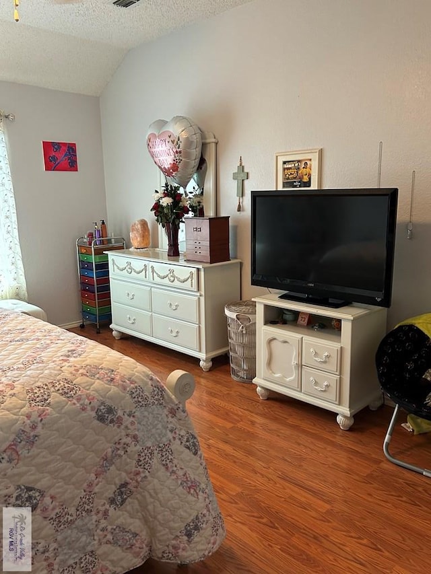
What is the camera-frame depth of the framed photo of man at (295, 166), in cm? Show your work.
Opposite edges: (275, 169), (321, 169)
Physical span across the view ≈ 31.9 cm
Apparent span = 321 − 275 = 46 px
Focal length ≈ 480 px
Distance = focal length × physical span ÷ apparent span = 480 × 31.9 ÷ 46 = 332.9 cm
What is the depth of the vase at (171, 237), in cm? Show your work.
Opposite edges: (172, 222), (172, 256)
Physical span across the view ≈ 29.0 cm
Apparent span = 256 − 222 = 34 px
Distance = focal length × physical span ÷ apparent span = 480 × 29.0 ÷ 34 = 409.4 cm
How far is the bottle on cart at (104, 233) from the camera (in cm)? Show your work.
Opposite edges: (102, 219), (105, 244)
Physical span across the view ≈ 24.2 cm
Apparent span = √((105 − 102)² + (244 − 219)²) = 25 px
Distance = focal length × physical span ÷ apparent span = 480 × 24.2 ÷ 25 = 464.6 cm
